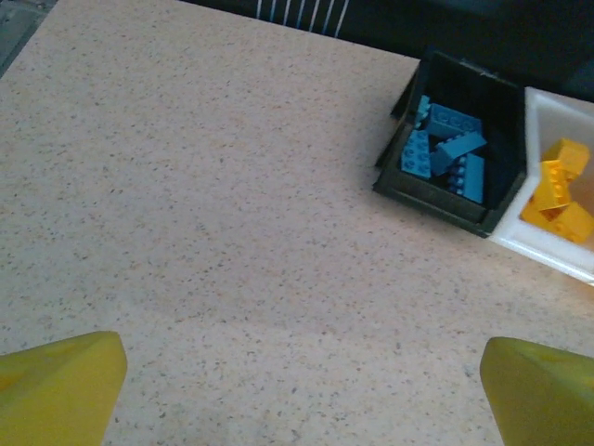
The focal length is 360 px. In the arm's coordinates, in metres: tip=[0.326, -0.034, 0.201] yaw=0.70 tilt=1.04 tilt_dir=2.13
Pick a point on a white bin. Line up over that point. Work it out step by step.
White bin: pixel (548, 107)
Going straight down, the gripper lands at: (238, 410)
Offset right in the image ≈ 0.300 m
Offset up in the image ≈ 0.299 m
Image right, in the arm's axes = (cos(yaw), sin(yaw)) = (cos(0.70), sin(0.70)) = (0.765, 0.644)
Image up, in the arm's axes = (-sin(yaw), cos(yaw)) = (-0.644, 0.765)
Move = offset right * image right + offset up * image up = 0.300 * (0.765, 0.644) + 0.299 * (-0.644, 0.765) = (0.037, 0.422) m
Target = tip + move = (0.326, -0.034) + (0.037, 0.422) = (0.363, 0.388) m
Length of the move = sqrt(0.037^2 + 0.422^2) = 0.424 m
Already lined up (within 0.02 m)? 0.424 >= 0.02, so no
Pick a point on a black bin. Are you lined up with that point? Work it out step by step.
Black bin: pixel (501, 102)
Going straight down, the gripper lands at: (238, 410)
Offset right in the image ≈ 0.257 m
Offset up in the image ≈ 0.312 m
Image right, in the arm's axes = (cos(yaw), sin(yaw)) = (cos(0.70), sin(0.70)) = (0.765, 0.644)
Image up, in the arm's axes = (-sin(yaw), cos(yaw)) = (-0.644, 0.765)
Move = offset right * image right + offset up * image up = 0.257 * (0.765, 0.644) + 0.312 * (-0.644, 0.765) = (-0.004, 0.404) m
Target = tip + move = (0.326, -0.034) + (-0.004, 0.404) = (0.322, 0.370) m
Length of the move = sqrt((-0.004)^2 + 0.404^2) = 0.404 m
Lined up (within 0.02 m)? 0.404 >= 0.02, so no
